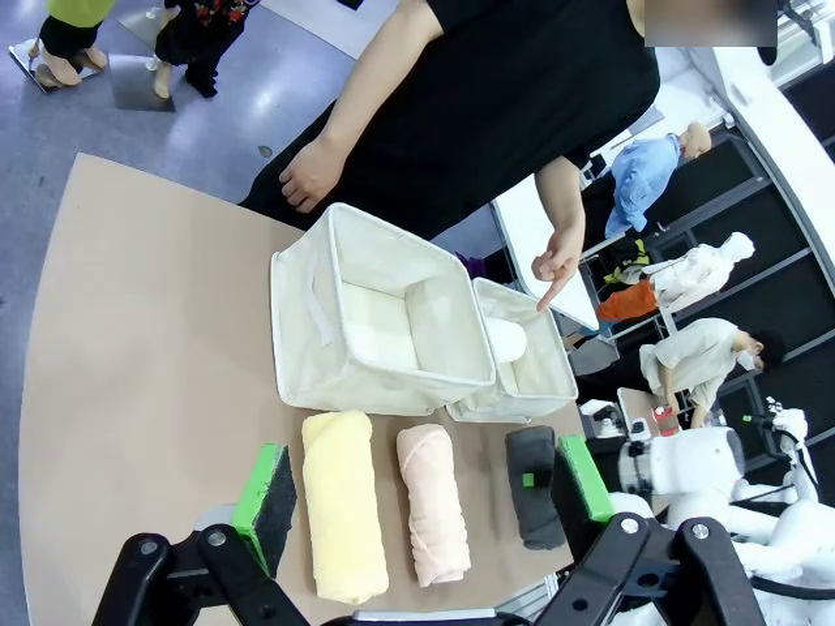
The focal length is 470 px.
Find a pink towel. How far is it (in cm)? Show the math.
Pixel: (424, 446)
Edges: (410, 507), (459, 500)
Apparent size = √((459 − 410)² + (507 − 500)²) = 49 px
Actual size ≈ 6.5 cm
Distance from the camera = focal length × actual size / apparent size = 470 × 6.5 / 49 = 62.3 cm
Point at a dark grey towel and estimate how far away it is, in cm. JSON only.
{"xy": [531, 450], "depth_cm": 73.9}
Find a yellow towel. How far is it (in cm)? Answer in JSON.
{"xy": [349, 557], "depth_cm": 43.8}
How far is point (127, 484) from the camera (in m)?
0.364
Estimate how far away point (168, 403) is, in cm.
43.4
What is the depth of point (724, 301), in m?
3.976
